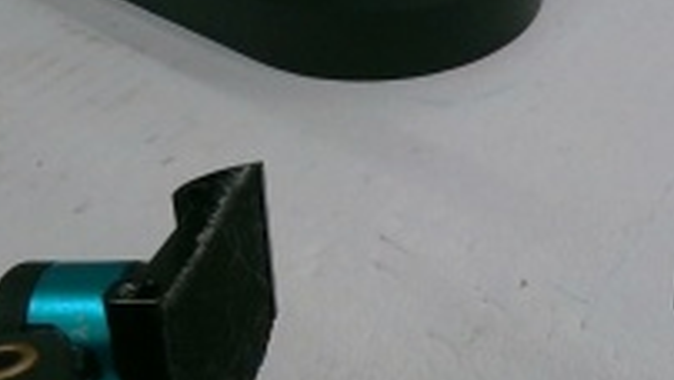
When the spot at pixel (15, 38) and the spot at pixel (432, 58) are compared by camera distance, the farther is the spot at pixel (15, 38).
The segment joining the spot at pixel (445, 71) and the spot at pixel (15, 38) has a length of 18.3 centimetres.
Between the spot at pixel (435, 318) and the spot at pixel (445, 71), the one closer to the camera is the spot at pixel (435, 318).
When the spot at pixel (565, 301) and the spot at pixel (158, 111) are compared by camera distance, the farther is the spot at pixel (158, 111).
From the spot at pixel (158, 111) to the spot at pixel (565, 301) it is 16.5 centimetres.
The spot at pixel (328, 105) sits 27.6 centimetres from the camera.
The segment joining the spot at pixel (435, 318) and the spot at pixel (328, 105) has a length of 10.7 centimetres.
